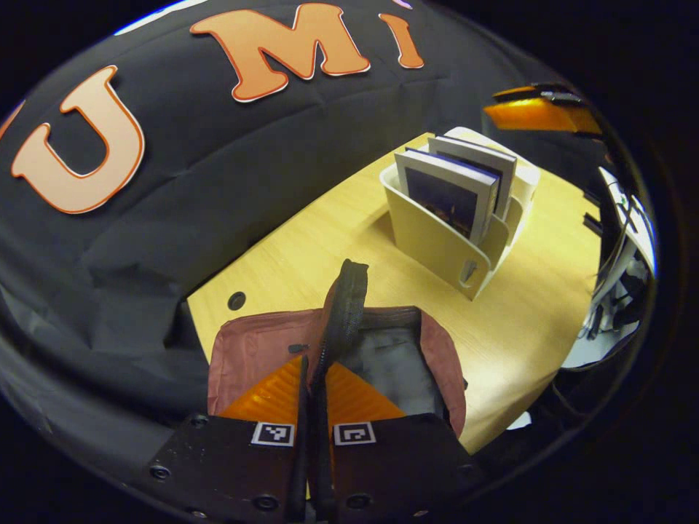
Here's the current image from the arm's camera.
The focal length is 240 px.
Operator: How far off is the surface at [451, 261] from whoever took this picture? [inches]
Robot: It's 14.6 in away.
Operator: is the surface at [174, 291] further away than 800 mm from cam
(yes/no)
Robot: No
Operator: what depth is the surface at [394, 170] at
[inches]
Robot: Roughly 15.6 in from the viewpoint.
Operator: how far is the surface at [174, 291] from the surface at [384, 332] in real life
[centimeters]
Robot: Roughly 55.3 cm in a straight line.
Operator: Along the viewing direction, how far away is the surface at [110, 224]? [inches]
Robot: It's 11.0 in away.
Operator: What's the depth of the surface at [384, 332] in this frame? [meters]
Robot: The depth is 0.364 m.
